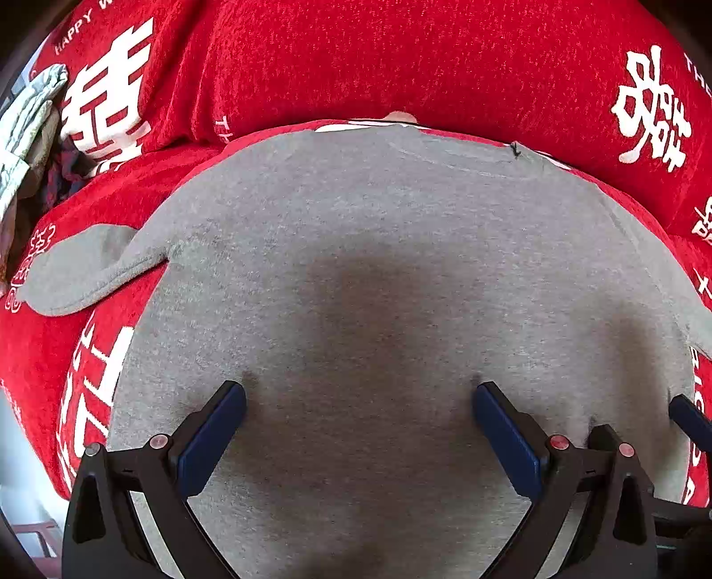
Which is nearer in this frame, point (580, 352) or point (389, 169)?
point (580, 352)

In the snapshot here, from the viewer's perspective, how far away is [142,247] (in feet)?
0.517

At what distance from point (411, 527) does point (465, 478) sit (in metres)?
0.030

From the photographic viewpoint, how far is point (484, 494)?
0.087 m

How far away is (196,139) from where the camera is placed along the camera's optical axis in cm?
30.9

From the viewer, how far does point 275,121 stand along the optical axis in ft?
0.947

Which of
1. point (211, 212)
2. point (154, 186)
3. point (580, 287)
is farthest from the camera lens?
point (154, 186)

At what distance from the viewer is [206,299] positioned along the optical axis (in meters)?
0.136

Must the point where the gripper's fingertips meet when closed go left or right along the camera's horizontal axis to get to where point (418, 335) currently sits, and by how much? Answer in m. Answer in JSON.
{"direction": "right", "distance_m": 0.028}

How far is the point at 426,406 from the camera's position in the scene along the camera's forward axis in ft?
0.354

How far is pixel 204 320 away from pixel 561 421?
190 millimetres

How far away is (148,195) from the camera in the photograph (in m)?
0.254

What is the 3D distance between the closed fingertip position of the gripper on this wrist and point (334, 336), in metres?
0.023

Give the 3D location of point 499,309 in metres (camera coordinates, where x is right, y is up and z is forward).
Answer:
(0.073, -0.003, 0.129)

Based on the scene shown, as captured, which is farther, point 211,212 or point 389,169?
point 389,169

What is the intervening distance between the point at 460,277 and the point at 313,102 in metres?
0.273

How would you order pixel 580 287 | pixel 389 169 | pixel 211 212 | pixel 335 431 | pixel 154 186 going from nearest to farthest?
pixel 335 431, pixel 580 287, pixel 211 212, pixel 389 169, pixel 154 186

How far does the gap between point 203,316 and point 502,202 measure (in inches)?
8.40

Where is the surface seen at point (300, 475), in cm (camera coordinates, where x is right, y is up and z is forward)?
(-2.4, -7.0, 9.5)

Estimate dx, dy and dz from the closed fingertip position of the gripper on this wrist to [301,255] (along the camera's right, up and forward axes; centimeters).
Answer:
(-3.2, 6.2, 1.9)

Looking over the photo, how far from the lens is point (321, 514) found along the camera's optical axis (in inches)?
3.44

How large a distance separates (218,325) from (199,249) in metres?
0.060

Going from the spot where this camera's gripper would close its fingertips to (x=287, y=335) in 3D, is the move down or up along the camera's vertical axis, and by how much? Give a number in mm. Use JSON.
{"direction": "up", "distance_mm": 20}

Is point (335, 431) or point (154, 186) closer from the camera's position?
point (335, 431)

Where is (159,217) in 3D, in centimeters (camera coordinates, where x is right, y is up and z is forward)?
(-19.2, 8.3, 20.3)

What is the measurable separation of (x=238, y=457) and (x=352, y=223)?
141 millimetres

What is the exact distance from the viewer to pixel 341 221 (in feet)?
0.537
